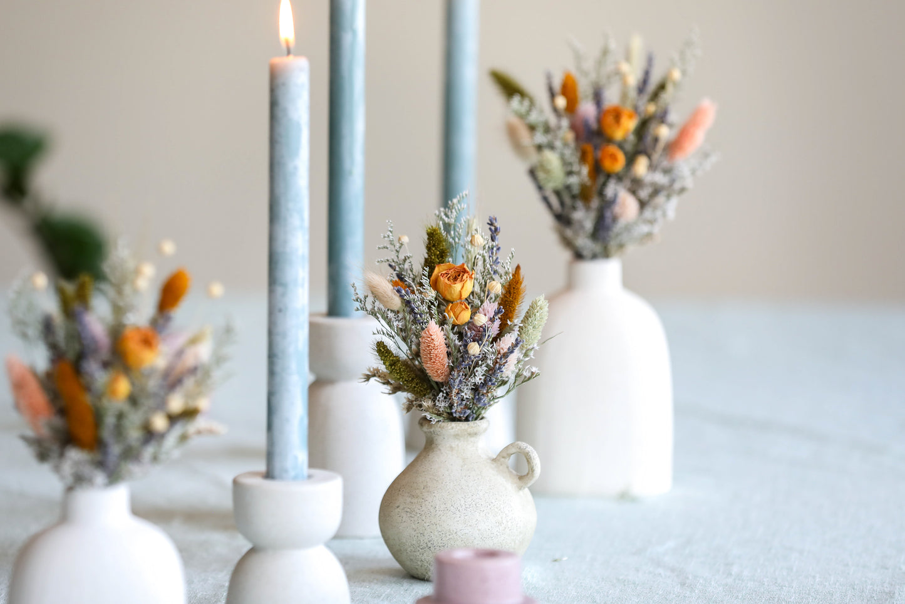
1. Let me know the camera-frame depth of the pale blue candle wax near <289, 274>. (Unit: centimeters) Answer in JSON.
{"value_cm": 83.8}
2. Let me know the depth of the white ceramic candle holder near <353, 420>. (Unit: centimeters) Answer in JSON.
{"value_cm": 106.5}
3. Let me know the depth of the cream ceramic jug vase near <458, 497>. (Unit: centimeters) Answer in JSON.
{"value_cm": 93.8}
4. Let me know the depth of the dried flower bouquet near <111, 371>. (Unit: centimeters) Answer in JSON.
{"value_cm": 76.2}
